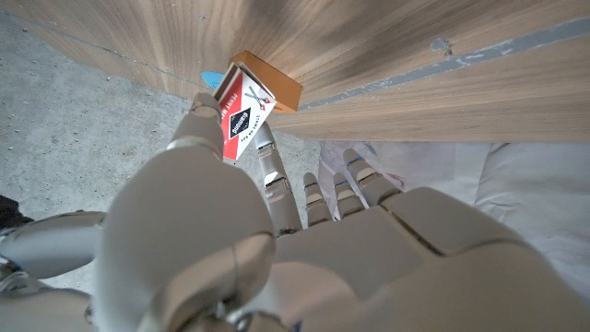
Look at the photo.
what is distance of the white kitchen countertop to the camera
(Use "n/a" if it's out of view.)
n/a
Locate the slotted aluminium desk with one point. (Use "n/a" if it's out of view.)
n/a
Is there a light wooden block in this image?
yes
